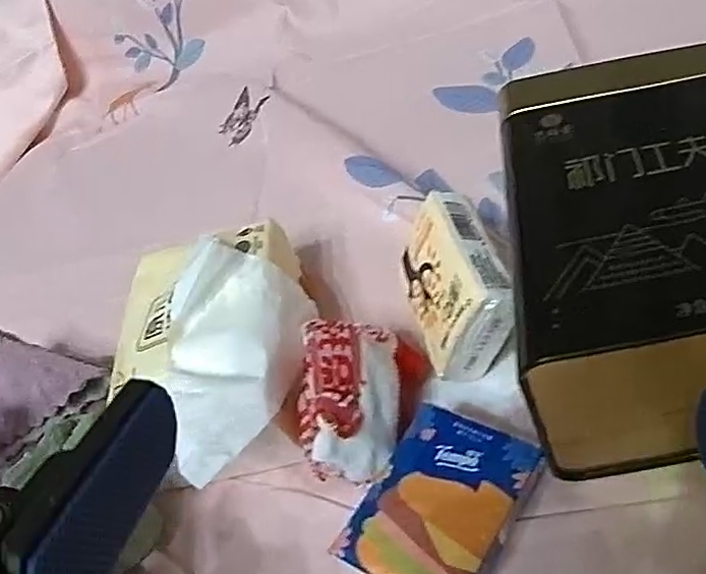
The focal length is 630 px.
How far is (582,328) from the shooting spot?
0.168 metres

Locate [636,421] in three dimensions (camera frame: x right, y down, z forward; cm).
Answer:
(9.3, 4.8, 19.2)

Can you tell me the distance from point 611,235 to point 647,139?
47 mm

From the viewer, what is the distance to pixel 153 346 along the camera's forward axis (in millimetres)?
286

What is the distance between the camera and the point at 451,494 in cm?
21.7

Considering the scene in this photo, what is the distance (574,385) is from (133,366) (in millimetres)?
202

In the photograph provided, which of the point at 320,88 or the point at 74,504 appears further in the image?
the point at 320,88

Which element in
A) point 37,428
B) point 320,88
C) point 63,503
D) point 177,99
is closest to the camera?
point 63,503

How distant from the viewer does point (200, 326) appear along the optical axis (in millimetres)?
284

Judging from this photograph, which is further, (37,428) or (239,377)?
(37,428)

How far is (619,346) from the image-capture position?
0.526ft

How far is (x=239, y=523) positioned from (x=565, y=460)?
5.87 inches

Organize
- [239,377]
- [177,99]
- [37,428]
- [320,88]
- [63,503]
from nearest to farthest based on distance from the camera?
[63,503] → [239,377] → [37,428] → [320,88] → [177,99]

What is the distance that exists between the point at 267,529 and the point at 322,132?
26.3 centimetres

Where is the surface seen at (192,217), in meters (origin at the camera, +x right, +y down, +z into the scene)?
(-0.117, -0.048, 0.442)

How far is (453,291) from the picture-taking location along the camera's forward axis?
260mm

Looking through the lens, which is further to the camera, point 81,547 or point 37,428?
point 37,428

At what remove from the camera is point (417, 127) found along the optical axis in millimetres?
416

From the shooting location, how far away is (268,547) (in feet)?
0.856

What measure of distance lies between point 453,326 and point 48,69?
24.00 inches

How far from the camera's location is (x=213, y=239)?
0.976ft

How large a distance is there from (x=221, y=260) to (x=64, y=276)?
0.745ft

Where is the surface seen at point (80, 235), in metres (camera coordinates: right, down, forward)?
(-0.226, -0.036, 0.483)
